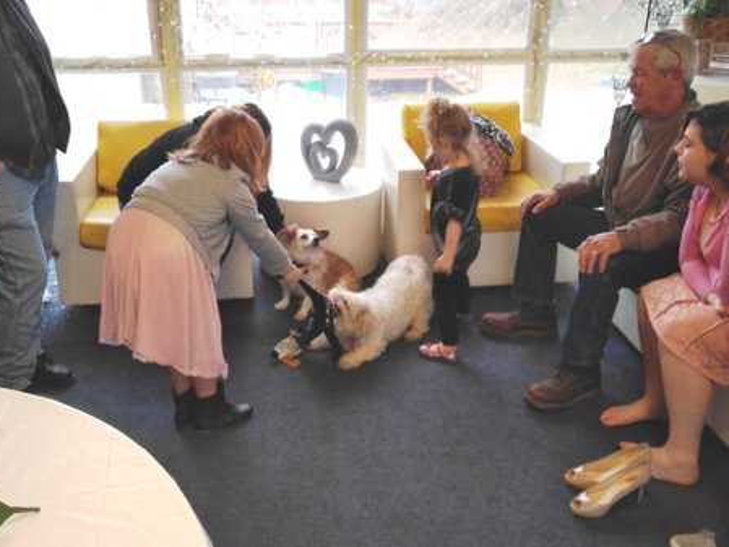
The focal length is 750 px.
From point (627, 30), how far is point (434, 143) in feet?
6.61

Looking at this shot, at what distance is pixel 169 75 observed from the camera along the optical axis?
12.5 ft

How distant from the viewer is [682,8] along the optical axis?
364cm

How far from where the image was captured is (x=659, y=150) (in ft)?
8.20

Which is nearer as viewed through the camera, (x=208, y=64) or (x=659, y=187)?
(x=659, y=187)

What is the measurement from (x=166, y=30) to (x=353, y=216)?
4.67ft

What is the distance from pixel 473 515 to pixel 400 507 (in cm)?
20

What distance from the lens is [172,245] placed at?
2094mm

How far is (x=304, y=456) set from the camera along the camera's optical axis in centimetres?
230

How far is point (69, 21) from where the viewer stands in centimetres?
367

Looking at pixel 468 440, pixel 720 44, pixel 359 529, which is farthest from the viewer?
pixel 720 44

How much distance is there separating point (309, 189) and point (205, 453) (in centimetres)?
146

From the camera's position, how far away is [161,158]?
270 centimetres

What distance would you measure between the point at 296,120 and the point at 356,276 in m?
1.27

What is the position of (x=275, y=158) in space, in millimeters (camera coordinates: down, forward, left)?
(-603, 3904, 468)

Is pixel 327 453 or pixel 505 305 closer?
pixel 327 453

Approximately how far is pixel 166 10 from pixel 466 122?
1.84m

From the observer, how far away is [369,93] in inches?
160

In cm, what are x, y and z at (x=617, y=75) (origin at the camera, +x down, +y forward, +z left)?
(-102, 391, -130)

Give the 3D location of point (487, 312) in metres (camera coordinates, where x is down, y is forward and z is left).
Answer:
(0.17, 3.24, -0.53)

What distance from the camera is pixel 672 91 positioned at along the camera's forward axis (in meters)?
2.47

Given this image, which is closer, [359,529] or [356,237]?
[359,529]

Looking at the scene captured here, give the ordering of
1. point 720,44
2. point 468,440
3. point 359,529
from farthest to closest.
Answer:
point 720,44
point 468,440
point 359,529
